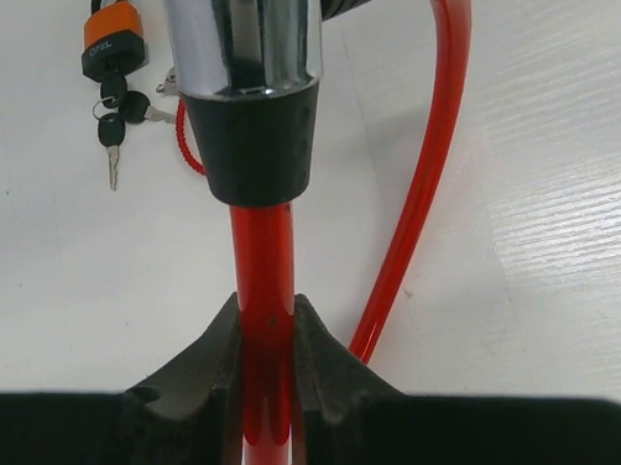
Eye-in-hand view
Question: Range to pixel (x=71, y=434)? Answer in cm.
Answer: 3.1 centimetres

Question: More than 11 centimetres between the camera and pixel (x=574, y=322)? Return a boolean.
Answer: true

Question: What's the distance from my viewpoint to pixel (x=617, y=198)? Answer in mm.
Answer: 217 millimetres

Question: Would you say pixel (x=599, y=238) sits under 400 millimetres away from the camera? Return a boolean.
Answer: true

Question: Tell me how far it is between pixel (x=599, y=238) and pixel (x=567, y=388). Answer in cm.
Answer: 6.8 centimetres

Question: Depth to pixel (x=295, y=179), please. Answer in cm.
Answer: 8.7 centimetres

